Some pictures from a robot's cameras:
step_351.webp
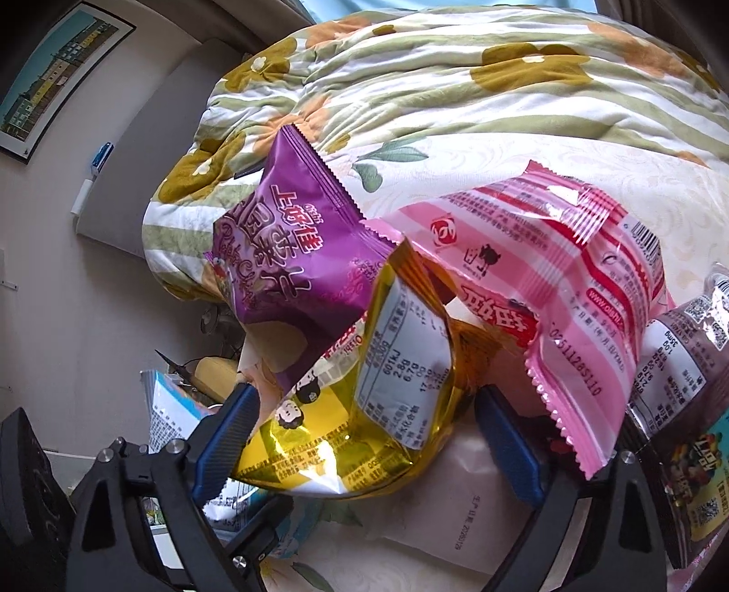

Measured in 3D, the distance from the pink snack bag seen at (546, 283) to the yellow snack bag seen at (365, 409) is 2.6 inches.
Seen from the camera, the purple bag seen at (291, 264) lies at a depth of 4.2 inches.
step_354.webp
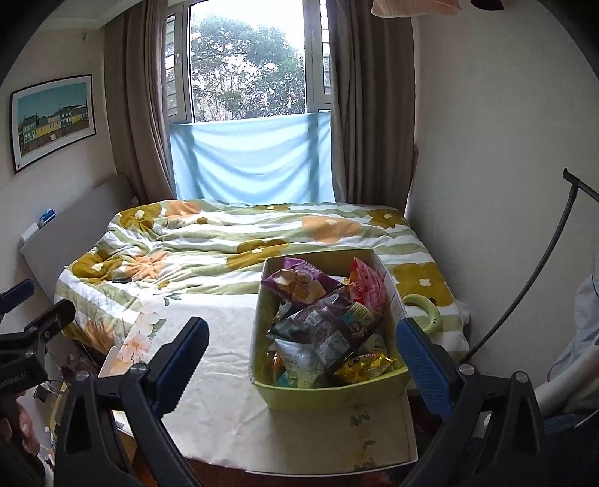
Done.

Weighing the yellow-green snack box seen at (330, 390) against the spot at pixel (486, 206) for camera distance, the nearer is the yellow-green snack box seen at (330, 390).
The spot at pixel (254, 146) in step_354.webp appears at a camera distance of 59.1 inches.
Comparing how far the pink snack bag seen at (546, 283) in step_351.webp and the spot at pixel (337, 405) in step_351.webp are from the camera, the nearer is the pink snack bag seen at (546, 283) in step_351.webp.
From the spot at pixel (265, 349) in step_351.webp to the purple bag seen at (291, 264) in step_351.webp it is 1.8 inches.
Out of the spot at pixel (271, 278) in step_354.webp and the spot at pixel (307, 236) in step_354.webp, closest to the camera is the spot at pixel (271, 278) in step_354.webp.
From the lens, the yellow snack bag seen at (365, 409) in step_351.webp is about 3.2 inches away.
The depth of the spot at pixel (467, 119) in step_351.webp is 14.6 inches.
